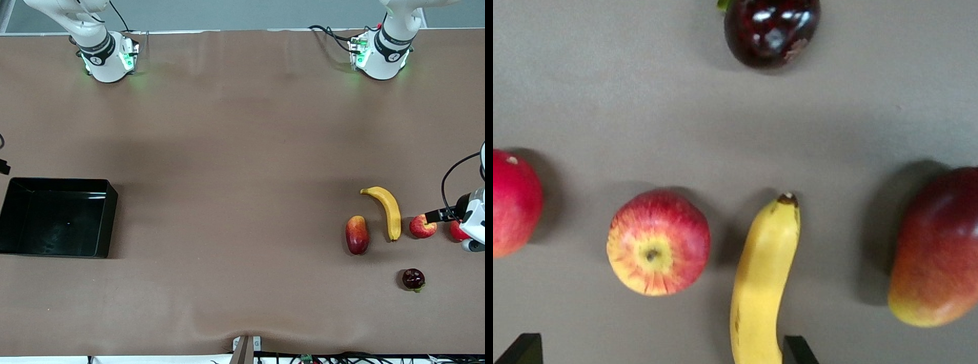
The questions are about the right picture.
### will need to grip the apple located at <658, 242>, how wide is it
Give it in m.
0.070 m

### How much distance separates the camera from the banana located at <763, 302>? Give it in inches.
11.9 in

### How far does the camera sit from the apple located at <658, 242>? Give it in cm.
27.0 cm

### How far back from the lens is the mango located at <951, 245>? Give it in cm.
26.4 cm

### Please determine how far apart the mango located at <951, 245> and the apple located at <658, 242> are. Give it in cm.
19.1 cm

